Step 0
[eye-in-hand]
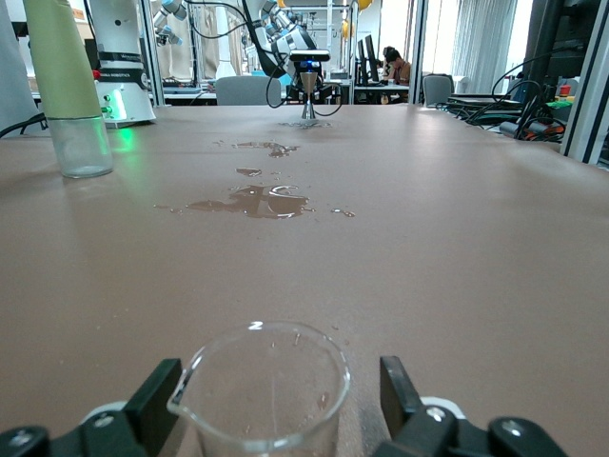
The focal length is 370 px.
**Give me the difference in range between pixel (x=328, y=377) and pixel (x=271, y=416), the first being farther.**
1.0in.

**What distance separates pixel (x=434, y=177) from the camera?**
21.4in.

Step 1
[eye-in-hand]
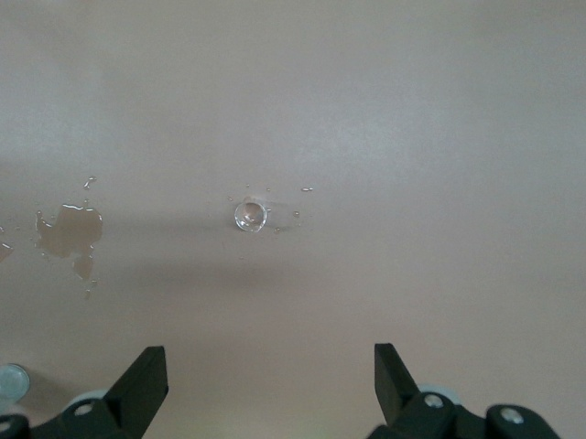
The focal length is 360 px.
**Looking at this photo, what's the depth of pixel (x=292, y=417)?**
27.3in.

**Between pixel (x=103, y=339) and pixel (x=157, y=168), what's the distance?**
13.5in.

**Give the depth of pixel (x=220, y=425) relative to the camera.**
27.3in.

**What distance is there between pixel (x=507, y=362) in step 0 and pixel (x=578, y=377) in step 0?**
1.3in.

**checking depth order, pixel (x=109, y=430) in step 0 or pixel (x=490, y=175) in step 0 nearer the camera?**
Pixel (x=109, y=430) in step 0.

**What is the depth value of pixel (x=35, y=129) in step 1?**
24.1in.

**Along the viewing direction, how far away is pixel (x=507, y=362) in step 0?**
7.9in.

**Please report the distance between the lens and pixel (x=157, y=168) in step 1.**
24.5in.

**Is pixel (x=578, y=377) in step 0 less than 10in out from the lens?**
Yes.

